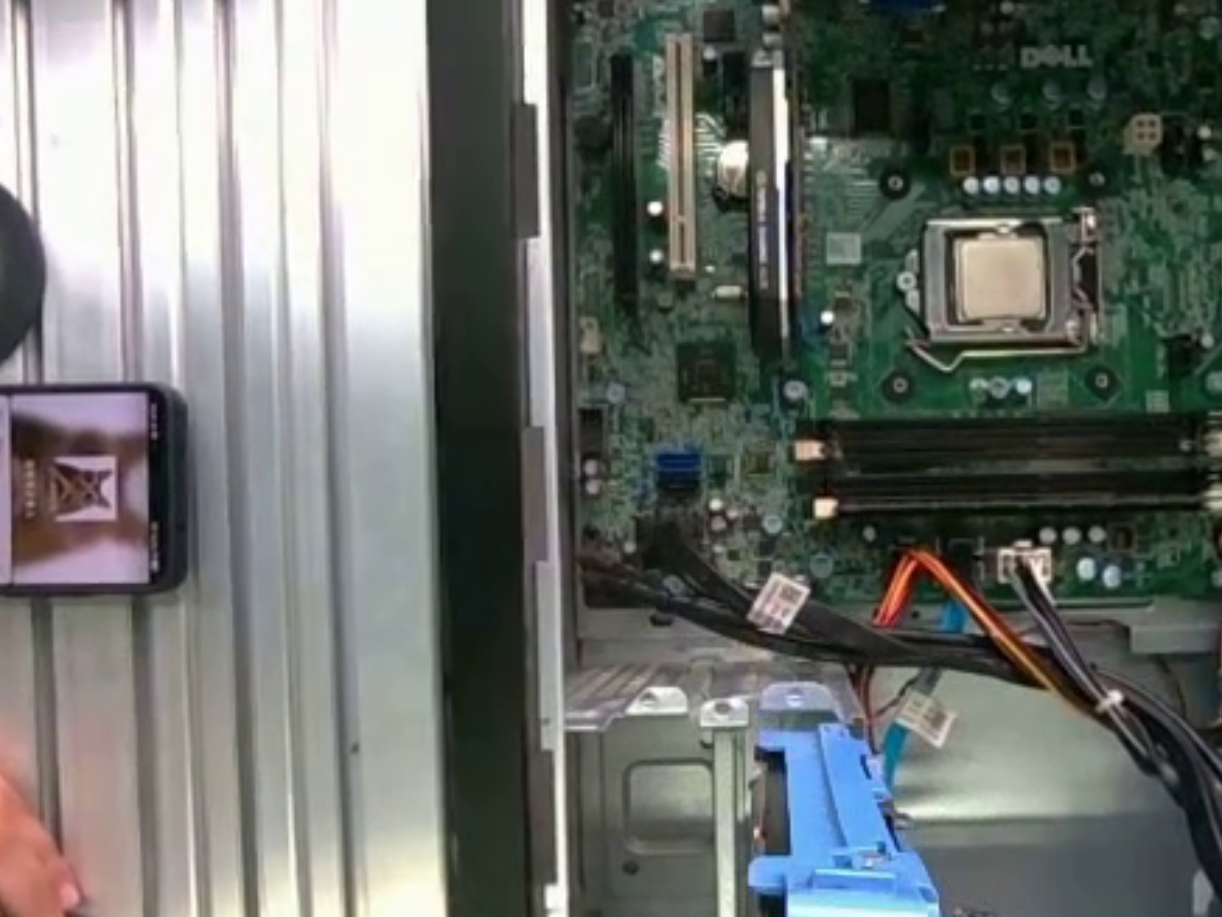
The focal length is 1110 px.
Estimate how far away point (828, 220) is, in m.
0.410
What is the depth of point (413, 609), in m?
0.429
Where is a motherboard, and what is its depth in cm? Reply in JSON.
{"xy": [903, 217], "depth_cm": 40.9}
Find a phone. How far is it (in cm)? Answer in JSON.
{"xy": [46, 489], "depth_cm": 41.7}
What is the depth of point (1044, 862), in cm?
42.9
